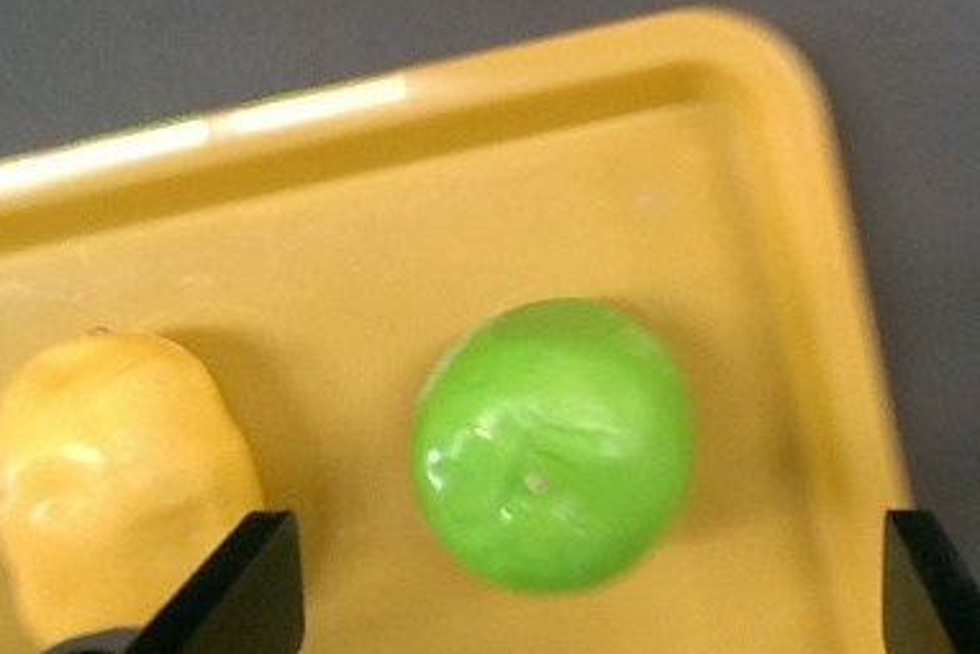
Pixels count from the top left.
Camera-to-green apple range? -> Around 9.1in.
The green apple width? -> Around 2.7in.
how far away is the potato from the camera in this shot -> Around 9.3in.
